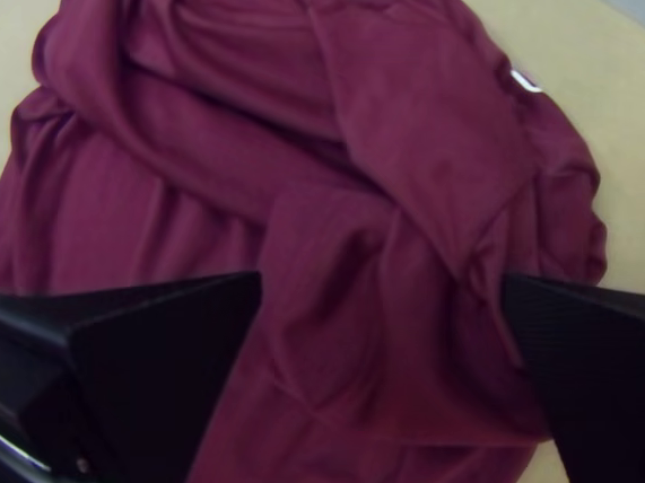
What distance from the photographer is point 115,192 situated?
0.197 meters

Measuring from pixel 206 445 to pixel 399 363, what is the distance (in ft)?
0.356

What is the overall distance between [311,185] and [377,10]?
3.92 inches

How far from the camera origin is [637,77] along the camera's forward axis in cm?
17.0

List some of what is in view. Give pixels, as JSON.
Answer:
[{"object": "shirt", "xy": [428, 116]}]

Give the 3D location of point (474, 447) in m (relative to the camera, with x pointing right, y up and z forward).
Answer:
(0.059, -0.089, 0.138)

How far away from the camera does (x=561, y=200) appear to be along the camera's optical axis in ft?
0.383

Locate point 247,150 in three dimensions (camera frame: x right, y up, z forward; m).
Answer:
(-0.035, 0.040, 0.171)

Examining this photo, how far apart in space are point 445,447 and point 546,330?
92 mm

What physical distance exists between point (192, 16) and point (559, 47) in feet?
0.703

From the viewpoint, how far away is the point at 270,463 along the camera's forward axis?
0.159 meters

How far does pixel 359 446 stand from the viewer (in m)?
0.153

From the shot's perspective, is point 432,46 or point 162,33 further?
point 162,33

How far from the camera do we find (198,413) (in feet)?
0.262

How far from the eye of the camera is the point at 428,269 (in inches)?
4.79

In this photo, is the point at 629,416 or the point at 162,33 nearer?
the point at 629,416

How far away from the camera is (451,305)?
4.94 inches

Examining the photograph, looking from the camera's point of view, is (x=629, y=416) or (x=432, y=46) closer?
(x=629, y=416)
